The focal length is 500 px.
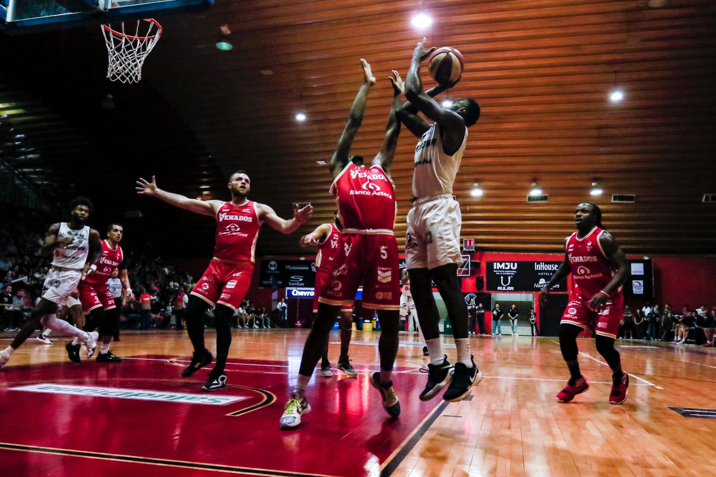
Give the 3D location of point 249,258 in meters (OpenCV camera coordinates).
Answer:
(-1.08, 0.20, 5.02)

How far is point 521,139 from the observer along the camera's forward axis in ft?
54.8

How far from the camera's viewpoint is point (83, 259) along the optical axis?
20.7 ft

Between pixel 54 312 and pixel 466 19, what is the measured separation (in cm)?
1177

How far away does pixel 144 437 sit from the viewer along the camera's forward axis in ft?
9.23

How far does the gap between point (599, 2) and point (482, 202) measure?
8.58 metres

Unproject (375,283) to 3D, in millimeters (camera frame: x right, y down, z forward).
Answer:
(123, 313, 3494)

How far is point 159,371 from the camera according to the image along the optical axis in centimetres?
579

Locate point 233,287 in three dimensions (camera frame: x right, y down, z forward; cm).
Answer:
(-118, 46, 475)

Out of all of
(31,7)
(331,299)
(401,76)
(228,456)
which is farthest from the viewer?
(401,76)

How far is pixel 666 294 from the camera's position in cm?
2148

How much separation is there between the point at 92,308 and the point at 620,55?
14.1 m

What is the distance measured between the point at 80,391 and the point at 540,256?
67.2 ft

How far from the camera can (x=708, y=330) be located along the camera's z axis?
1703 centimetres

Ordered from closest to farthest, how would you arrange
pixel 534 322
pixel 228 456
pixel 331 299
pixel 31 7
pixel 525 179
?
pixel 228 456 < pixel 331 299 < pixel 31 7 < pixel 525 179 < pixel 534 322

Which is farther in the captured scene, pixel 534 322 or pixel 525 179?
pixel 534 322

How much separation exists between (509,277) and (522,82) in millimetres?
9816

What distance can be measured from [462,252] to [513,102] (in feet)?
25.6

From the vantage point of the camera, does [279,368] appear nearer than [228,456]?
No

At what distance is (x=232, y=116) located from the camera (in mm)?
17172

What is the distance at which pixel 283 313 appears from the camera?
24.3 m

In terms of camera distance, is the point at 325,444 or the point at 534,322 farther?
the point at 534,322

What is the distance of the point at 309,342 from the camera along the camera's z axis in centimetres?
347
